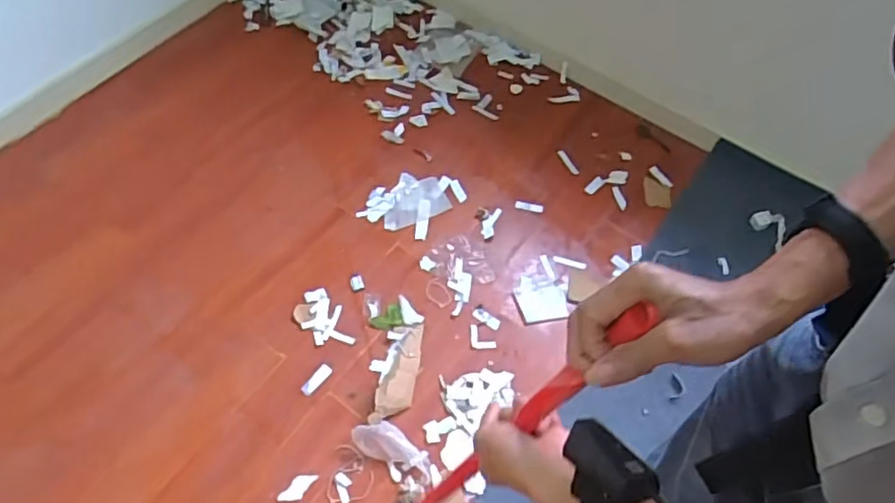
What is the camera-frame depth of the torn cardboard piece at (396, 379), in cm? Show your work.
Edges: (412, 326), (387, 417)
Real size across the view ~ 21.4 cm
Apparent size = sqrt((412 - 387)**2 + (417 - 326)**2) = 94 px
Focal length ~ 640 px
Distance = focal length * real size / apparent size = 640 * 21.4 / 94 = 145.7 cm
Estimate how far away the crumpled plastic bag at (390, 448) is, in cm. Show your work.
Edges: (351, 432), (428, 462)
Real size across the view ~ 17.7 cm
Apparent size = sqrt((428 - 351)**2 + (462 - 432)**2) = 83 px
Distance = focal length * real size / apparent size = 640 * 17.7 / 83 = 136.5 cm
